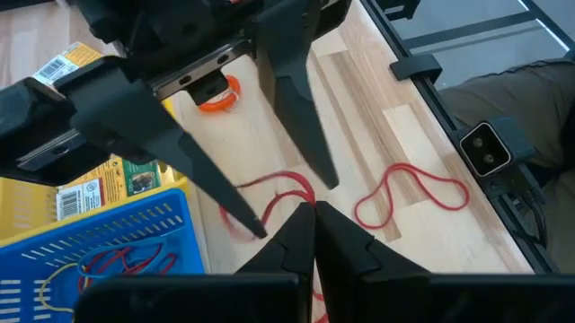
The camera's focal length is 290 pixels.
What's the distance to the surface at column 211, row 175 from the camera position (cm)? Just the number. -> 11.5
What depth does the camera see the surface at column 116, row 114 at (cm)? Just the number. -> 10.4
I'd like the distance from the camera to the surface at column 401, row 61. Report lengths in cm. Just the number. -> 36.0
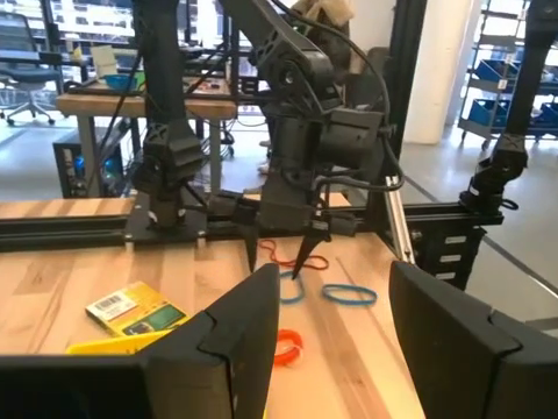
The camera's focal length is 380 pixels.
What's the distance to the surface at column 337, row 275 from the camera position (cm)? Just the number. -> 55.3
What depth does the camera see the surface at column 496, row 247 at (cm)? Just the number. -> 237.7
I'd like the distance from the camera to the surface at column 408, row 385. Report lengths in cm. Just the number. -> 37.4
